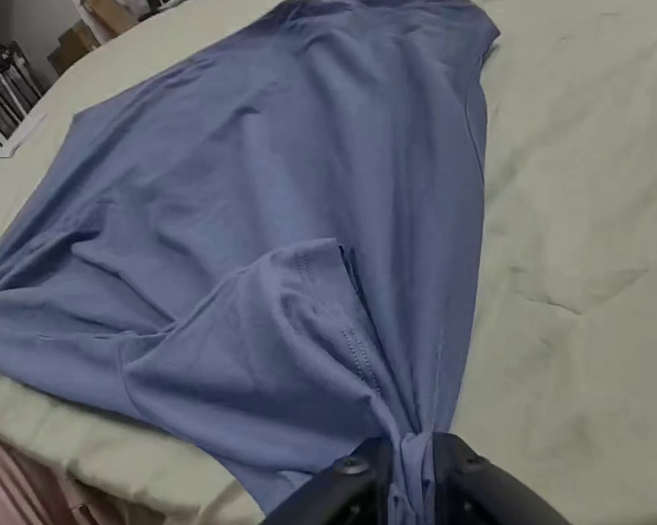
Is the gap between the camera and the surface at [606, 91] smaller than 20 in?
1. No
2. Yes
2
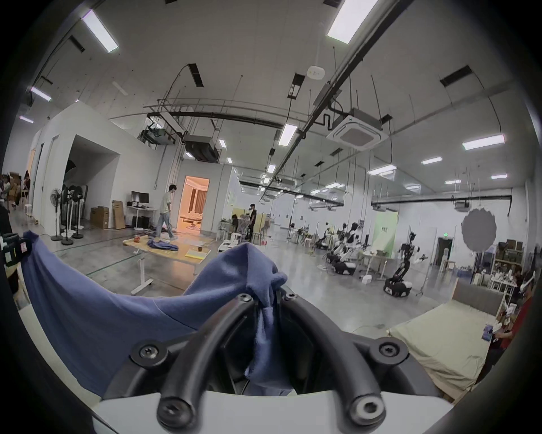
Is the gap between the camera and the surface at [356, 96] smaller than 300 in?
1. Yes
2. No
1
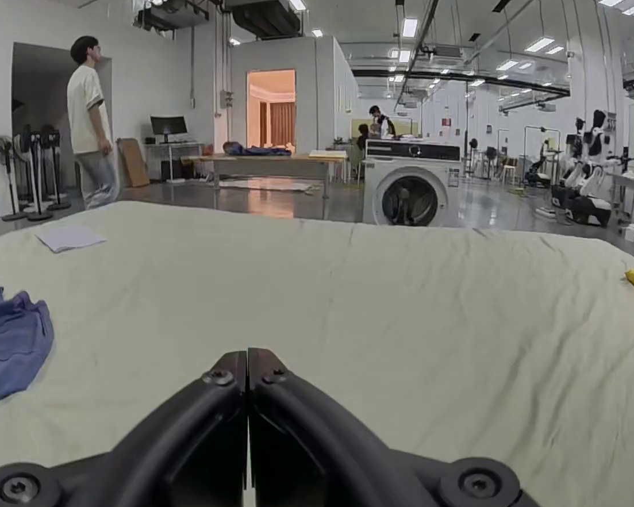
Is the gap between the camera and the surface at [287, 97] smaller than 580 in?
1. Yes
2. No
1
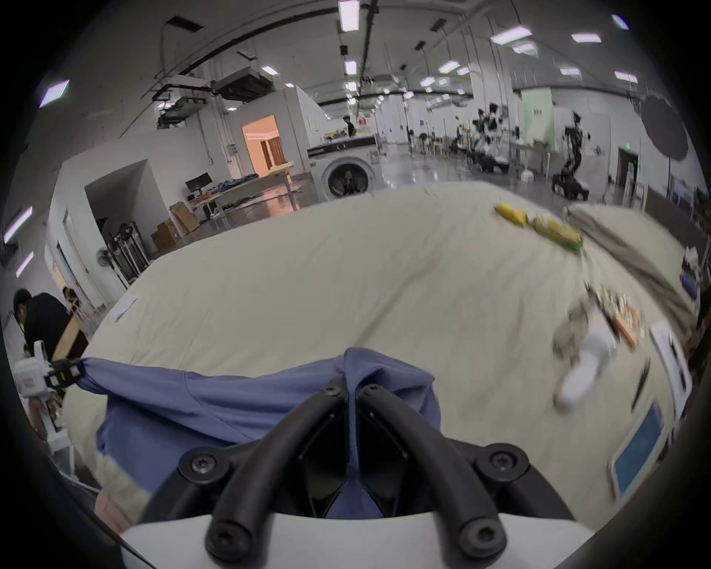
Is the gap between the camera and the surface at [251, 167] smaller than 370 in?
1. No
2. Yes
2
